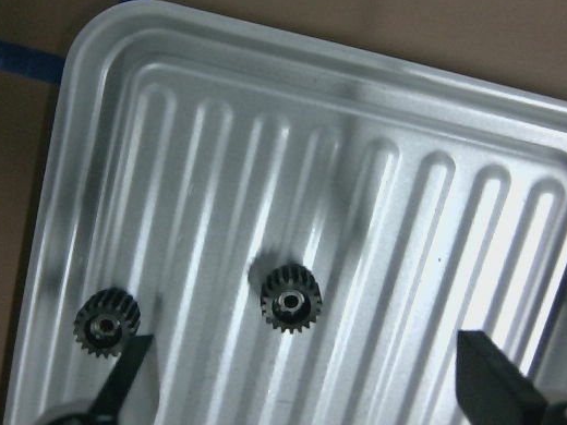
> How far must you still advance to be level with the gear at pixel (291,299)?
Roughly 0.8 inches ahead of the tips.
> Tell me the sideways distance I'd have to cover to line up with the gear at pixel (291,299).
About 0.1 inches to the left, I think.
